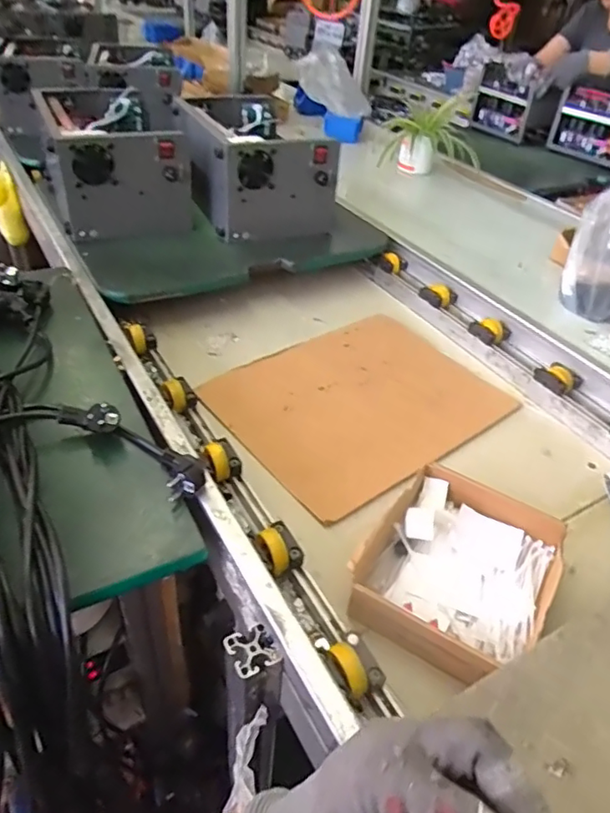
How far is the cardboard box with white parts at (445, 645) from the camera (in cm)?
62.3
